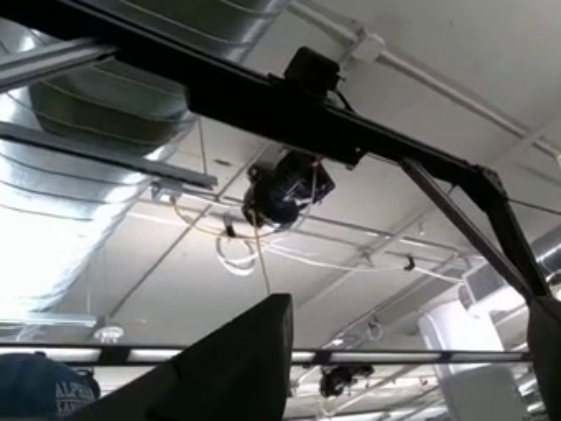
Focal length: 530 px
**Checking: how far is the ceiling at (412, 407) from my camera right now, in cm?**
568.1 centimeters

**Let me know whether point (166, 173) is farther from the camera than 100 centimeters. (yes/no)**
yes

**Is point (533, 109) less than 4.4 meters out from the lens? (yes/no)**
yes

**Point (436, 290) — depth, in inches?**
174.3 inches

